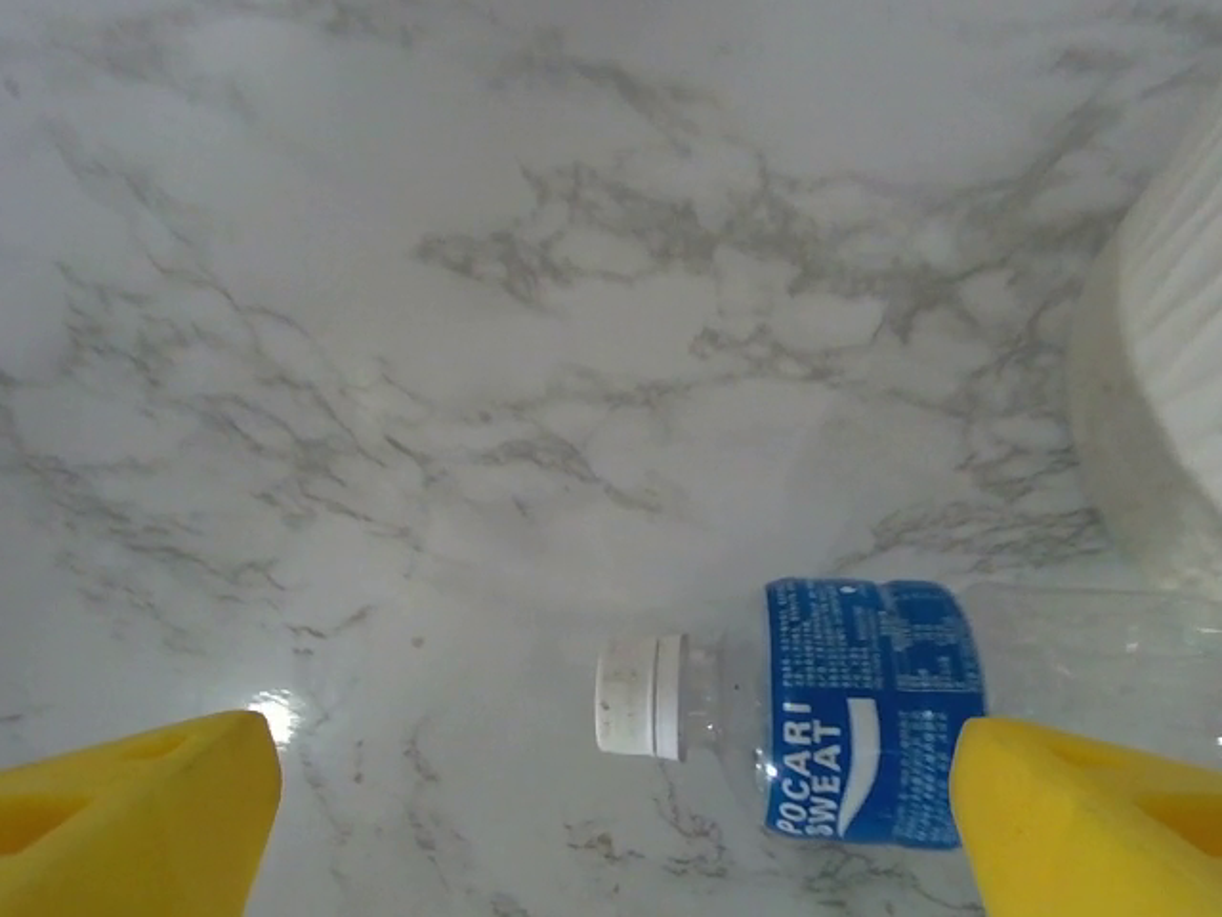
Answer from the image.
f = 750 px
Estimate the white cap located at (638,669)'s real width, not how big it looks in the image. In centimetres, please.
~2.1 cm
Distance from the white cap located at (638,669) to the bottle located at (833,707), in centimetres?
~4.9 cm
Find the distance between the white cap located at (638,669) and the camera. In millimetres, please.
~189 mm
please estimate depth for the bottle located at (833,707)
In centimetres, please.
~16.3 cm
